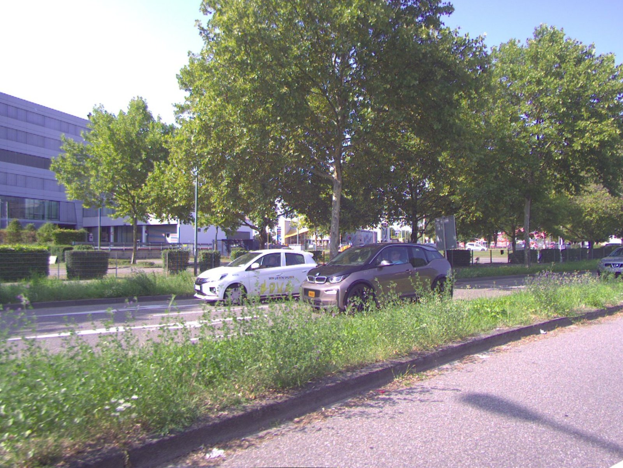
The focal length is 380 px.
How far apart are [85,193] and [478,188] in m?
30.0

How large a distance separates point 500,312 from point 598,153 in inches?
794

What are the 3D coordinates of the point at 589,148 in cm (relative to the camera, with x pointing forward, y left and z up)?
(2366, -1656, 487)

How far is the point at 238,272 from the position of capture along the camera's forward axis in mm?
10206

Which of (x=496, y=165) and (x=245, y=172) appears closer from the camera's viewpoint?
(x=245, y=172)

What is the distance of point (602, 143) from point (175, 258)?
2378 cm

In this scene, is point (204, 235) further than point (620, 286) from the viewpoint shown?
Yes

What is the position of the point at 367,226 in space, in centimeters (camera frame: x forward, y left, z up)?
(3123, -451, 57)

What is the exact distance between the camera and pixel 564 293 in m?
8.72

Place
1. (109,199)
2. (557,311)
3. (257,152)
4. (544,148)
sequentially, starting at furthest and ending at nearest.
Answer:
(109,199), (544,148), (257,152), (557,311)

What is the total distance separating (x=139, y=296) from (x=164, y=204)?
49.6 ft

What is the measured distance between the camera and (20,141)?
2518 inches

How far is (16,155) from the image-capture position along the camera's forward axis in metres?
63.8

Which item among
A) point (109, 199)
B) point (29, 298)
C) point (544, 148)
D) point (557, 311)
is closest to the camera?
point (557, 311)

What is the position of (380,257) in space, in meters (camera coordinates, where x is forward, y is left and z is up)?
(10.45, -1.85, -0.63)

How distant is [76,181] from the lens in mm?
30877

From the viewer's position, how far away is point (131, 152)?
29288 millimetres

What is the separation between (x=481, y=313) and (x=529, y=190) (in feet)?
70.5

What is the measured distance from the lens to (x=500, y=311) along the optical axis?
664 cm

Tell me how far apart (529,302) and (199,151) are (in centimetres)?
1337

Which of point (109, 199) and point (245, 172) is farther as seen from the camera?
point (109, 199)

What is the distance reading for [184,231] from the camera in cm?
6604

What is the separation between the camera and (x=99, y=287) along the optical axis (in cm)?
1108
